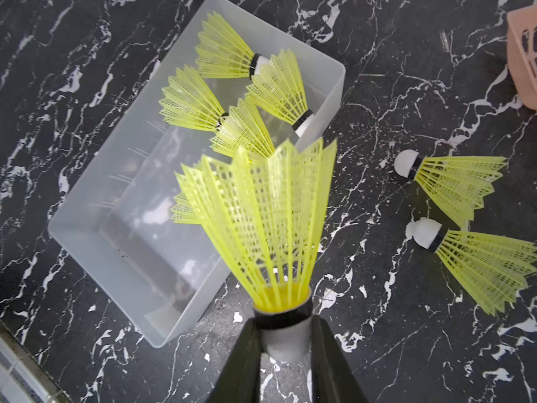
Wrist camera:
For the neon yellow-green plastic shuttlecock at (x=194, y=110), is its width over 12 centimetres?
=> no
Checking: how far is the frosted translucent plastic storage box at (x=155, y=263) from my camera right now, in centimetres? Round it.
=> Approximately 27 centimetres.
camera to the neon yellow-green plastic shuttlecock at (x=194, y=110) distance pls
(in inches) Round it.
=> It's about 9 inches away.
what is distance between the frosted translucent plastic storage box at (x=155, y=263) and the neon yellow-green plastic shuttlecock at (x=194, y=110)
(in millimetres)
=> Estimated: 170 millimetres.
